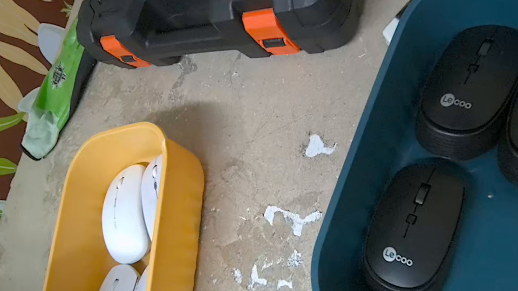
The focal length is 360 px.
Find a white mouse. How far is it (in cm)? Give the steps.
Pixel: (127, 240)
Edges: (121, 172), (128, 263)
Span in the image = sqrt((128 - 121)**2 + (263 - 172)**2) = 91 px
Real span ~ 10.0 cm
Depth = focal length * real span / span in the image = 360 * 10.0 / 91 = 39.6 cm
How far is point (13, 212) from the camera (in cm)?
58.6
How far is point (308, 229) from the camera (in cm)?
32.2
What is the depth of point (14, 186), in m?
0.60
